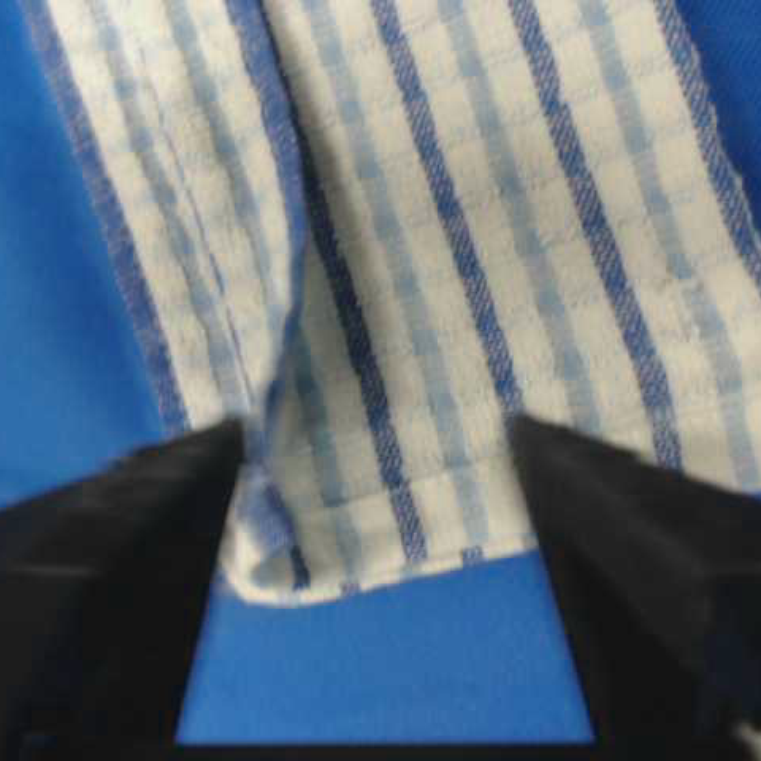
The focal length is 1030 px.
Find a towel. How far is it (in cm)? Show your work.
Location: (401, 222)
Edge pixels: (131, 311), (727, 160)
Span in the image = √((727 - 131)² + (311 - 160)²) = 615 px
Physical span ≈ 12.8 cm
Depth = focal length · physical span / span in the image = 1030 · 12.8 / 615 = 21.4 cm
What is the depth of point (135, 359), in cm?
22.8
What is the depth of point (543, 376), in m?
0.213
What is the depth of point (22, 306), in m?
0.232
